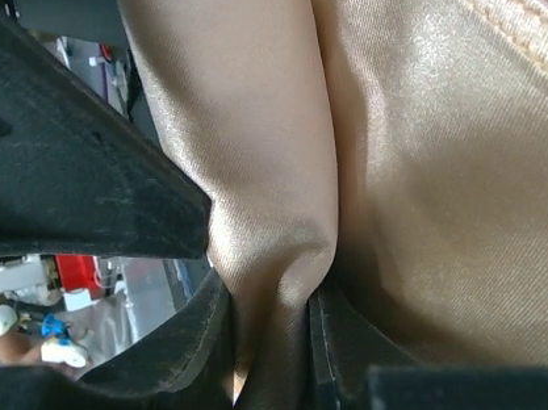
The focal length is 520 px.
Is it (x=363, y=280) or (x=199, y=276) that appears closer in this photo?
(x=363, y=280)

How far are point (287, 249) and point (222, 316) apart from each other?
20 mm

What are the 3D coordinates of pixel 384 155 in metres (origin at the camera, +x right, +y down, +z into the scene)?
(0.024, -0.011, 0.112)

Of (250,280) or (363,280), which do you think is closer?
(250,280)

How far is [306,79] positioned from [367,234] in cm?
4.0

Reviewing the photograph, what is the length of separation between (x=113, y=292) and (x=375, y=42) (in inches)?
42.38

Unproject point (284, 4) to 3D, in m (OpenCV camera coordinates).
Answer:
(0.002, -0.043, 0.112)

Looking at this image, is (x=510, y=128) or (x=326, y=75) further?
(x=326, y=75)

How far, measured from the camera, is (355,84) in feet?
0.382

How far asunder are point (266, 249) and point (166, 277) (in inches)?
12.26

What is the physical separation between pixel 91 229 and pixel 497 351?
7.5cm

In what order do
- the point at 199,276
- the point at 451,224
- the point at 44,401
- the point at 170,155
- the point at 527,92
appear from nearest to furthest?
the point at 44,401
the point at 527,92
the point at 451,224
the point at 170,155
the point at 199,276

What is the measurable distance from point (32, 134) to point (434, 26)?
0.068 metres

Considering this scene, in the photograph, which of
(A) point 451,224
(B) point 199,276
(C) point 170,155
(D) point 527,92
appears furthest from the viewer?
(B) point 199,276

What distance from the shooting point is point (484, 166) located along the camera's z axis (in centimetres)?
8.6

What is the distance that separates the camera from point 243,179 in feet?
0.361

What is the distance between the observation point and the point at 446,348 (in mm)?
106

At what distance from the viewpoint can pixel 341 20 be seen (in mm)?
116

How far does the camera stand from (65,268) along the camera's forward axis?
1036 millimetres

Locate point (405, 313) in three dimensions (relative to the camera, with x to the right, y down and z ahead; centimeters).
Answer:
(3.0, 2.5, 11.7)

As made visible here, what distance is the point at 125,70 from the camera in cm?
37.3

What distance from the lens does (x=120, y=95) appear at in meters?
0.408

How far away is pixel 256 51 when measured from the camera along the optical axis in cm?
10.9
